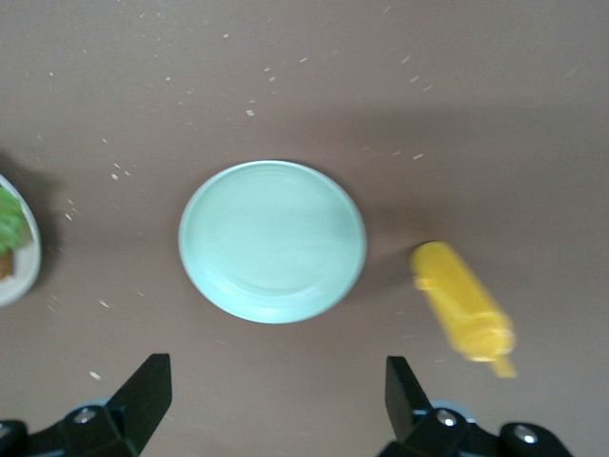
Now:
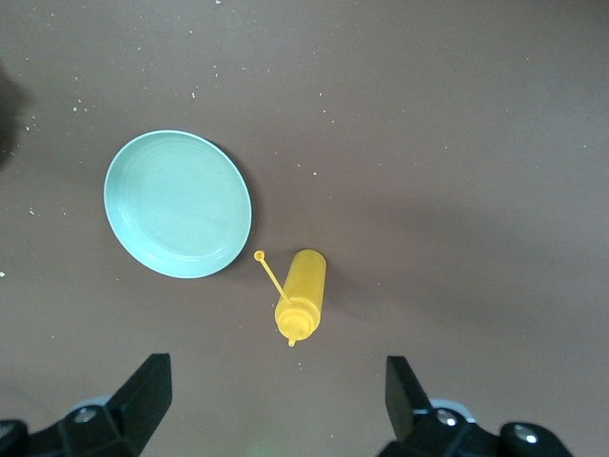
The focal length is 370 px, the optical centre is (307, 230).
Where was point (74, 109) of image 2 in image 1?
[114, 176]
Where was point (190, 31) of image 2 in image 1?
[225, 36]
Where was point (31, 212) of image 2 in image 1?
[104, 304]
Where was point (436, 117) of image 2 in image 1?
[553, 39]
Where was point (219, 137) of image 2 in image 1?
[294, 151]
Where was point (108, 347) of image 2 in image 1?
[231, 408]
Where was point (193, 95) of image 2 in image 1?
[250, 113]
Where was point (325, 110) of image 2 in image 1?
[415, 77]
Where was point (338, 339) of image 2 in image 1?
hidden
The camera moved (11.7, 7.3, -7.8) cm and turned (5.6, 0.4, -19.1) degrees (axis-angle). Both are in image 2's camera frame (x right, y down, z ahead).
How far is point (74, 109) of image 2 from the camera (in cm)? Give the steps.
Match in image 1: (114, 176)
Lens distortion: small
Without the rotation = (114, 176) rotated by (-5.6, -0.4, 19.1) degrees = (136, 152)
Disparity in x = 136 - 74 = 62 px
Pixels from centre = 136 - 307 = -171 px
Depth = (focal length × move right - pixels from centre × move ahead) / disparity = (370 × 11.7 - (-171) × (-7.8)) / 62 = (4329 - 1333.8) / 62 = 2995.2 / 62 = 48.3 cm
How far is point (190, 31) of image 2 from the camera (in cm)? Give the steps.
Match in image 1: (225, 36)
Lens distortion: small
Without the rotation = (225, 36) rotated by (-5.6, -0.4, 19.1) degrees = (285, 64)
Disparity in x = 285 - 190 = 95 px
Pixels from centre = 285 - 307 = -22 px
Depth = (focal length × move right - pixels from centre × move ahead) / disparity = (370 × 11.7 - (-22) × (-7.8)) / 95 = (4329 - 171.6) / 95 = 4157.4 / 95 = 43.8 cm
